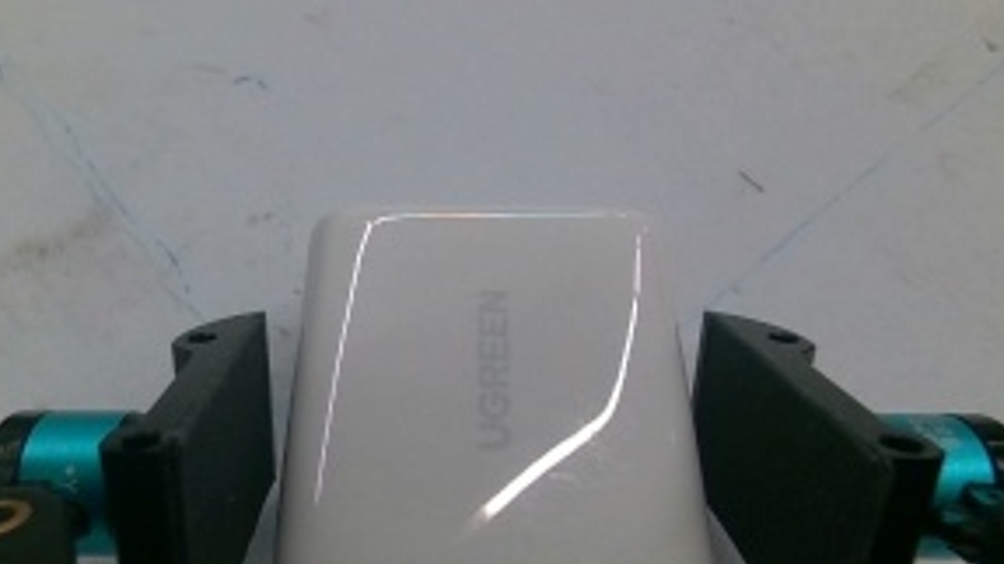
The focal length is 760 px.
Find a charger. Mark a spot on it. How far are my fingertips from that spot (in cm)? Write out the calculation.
Where the fingertips would meet: pixel (481, 411), depth ≈ 11.4 cm
Charger: pixel (495, 495), depth ≈ 7.5 cm
Forward = object depth - fingertip depth = 7.5 - 11.4 = -3.9 cm
Right of the fingertips ≈ -0.2 cm
Down from the fingertips ≈ 0.6 cm
Total distance = √(forward² + right² + down²) = √((-3.9)² + (-0.2)² + 0.6²) = 4.0 cm
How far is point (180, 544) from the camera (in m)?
0.07
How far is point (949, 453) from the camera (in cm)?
7.2
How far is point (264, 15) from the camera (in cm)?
15.8
